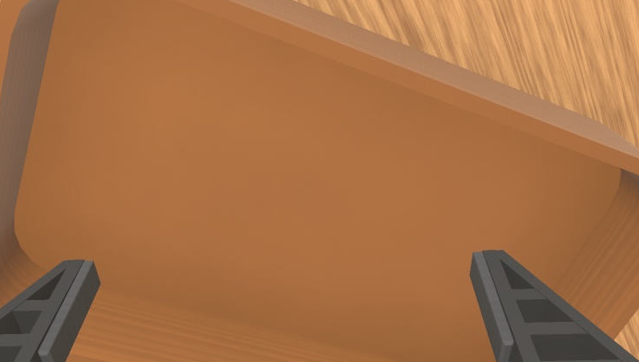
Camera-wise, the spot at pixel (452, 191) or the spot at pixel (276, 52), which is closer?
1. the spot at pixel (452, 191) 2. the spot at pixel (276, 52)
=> 2. the spot at pixel (276, 52)
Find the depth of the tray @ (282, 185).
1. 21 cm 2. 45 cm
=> 1. 21 cm
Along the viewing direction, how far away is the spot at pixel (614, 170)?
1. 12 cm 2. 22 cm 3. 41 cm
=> 2. 22 cm
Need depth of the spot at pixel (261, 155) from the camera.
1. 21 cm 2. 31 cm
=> 1. 21 cm
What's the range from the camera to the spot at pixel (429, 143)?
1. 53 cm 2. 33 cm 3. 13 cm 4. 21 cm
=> 4. 21 cm
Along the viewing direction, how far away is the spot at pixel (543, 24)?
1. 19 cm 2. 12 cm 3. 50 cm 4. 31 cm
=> 1. 19 cm
